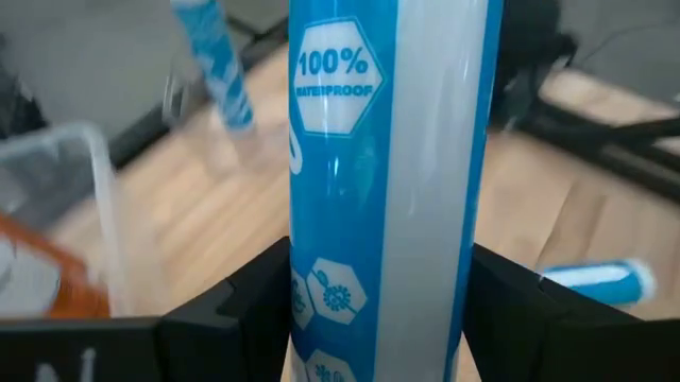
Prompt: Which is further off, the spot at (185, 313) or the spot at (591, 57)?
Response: The spot at (591, 57).

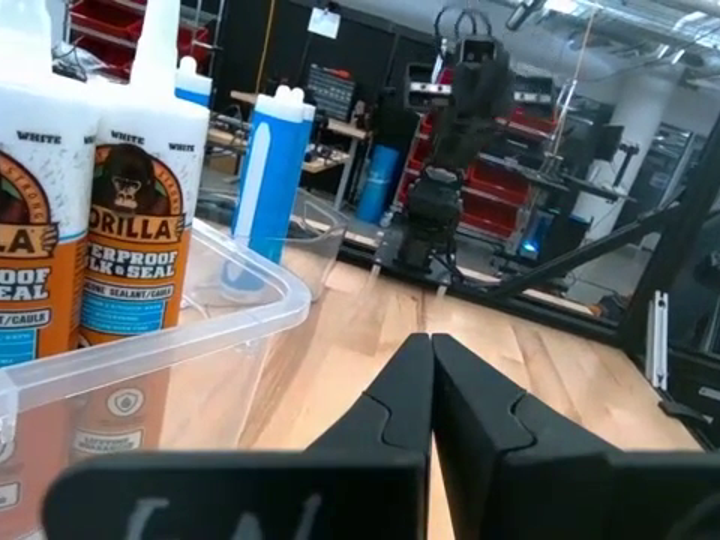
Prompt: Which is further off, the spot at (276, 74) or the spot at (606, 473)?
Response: The spot at (276, 74).

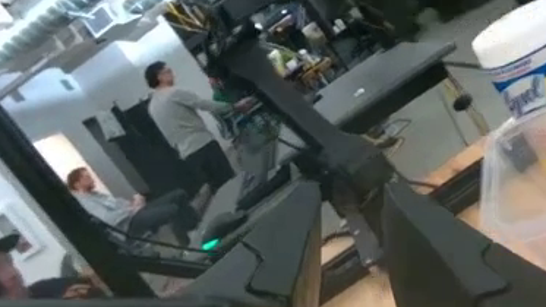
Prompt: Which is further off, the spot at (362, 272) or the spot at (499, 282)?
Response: The spot at (362, 272).

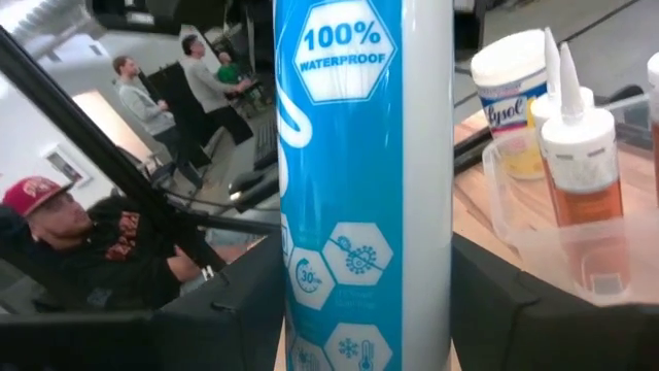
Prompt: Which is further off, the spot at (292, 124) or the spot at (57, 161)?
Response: The spot at (57, 161).

